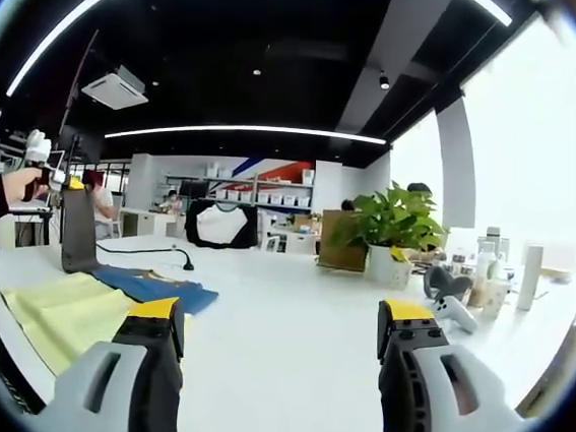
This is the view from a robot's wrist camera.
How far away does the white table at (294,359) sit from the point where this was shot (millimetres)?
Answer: 253 mm
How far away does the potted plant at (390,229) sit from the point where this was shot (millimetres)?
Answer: 630 mm
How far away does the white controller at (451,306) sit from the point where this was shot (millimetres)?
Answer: 321 mm
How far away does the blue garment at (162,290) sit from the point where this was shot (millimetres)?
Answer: 395 mm
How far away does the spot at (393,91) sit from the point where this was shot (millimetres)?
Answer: 2467 mm
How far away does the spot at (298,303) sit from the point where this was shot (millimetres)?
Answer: 477 mm
